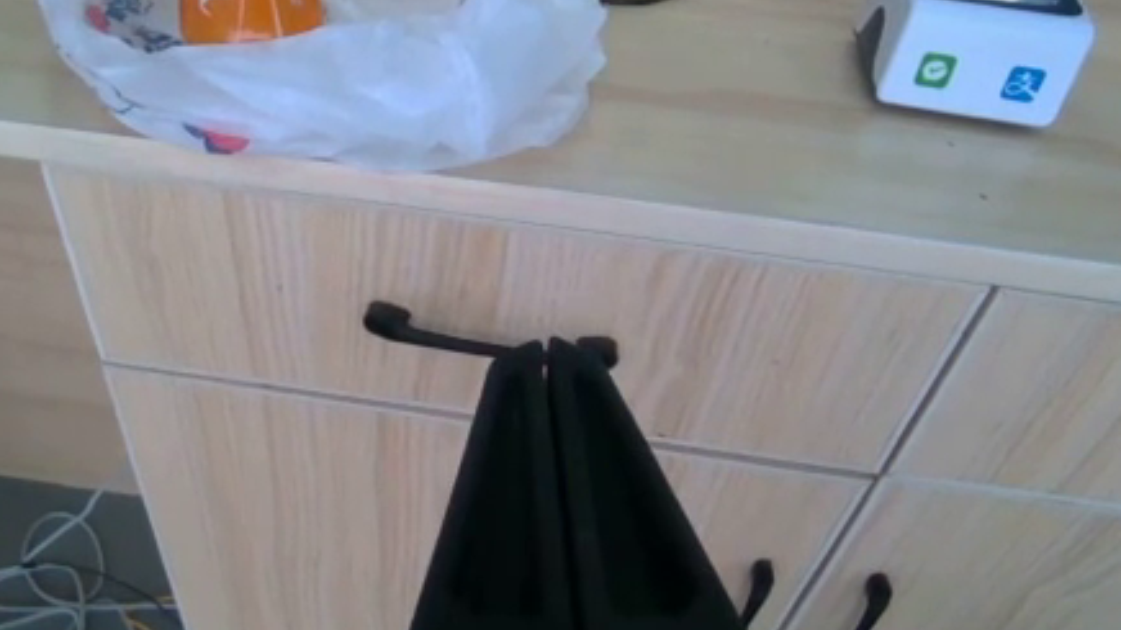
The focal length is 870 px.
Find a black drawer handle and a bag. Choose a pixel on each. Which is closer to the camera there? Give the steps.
Black drawer handle: at (878, 590), depth: about 54.9 cm
Bag: at (438, 78), depth: about 31.7 cm
Comparison: 31.7 < 54.9
Closer to the camera: bag
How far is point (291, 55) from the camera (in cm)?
33.1
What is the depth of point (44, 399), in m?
1.257
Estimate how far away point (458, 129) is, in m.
0.323
